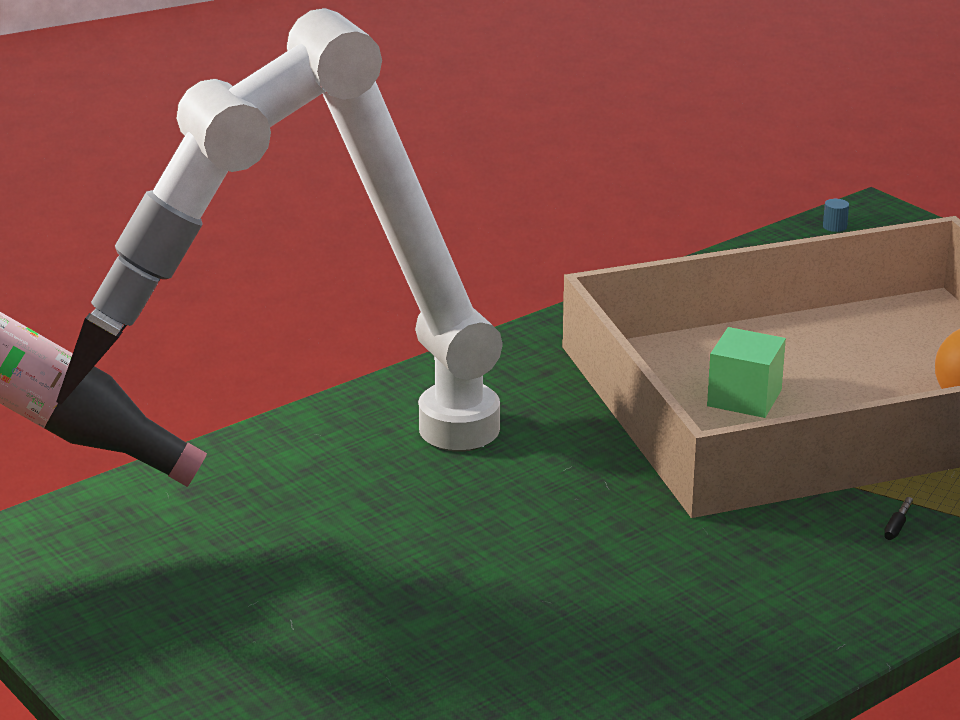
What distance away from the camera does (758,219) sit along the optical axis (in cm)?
359.9

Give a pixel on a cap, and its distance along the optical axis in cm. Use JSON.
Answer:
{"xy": [836, 215], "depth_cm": 209.1}

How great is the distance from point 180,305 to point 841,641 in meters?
1.994

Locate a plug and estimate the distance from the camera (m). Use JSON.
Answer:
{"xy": [897, 520], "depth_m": 1.612}

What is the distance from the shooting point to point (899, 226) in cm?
193.5

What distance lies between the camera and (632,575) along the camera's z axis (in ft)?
5.140

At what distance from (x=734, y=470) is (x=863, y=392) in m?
0.232

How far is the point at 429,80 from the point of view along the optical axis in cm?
418.6

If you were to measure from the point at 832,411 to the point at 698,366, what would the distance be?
231mm

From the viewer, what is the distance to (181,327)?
325.0cm

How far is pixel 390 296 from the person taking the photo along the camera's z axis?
3.342 metres

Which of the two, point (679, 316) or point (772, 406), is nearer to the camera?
point (772, 406)

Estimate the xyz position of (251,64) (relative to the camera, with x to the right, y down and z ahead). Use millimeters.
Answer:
(-479, -619, 4267)

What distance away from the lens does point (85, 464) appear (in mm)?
2891

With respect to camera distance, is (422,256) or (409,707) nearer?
(409,707)

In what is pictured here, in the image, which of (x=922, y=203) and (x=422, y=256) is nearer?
(x=422, y=256)

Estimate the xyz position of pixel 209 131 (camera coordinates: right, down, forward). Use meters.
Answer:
(-0.198, -0.167, 1.487)

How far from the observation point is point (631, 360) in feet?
5.615
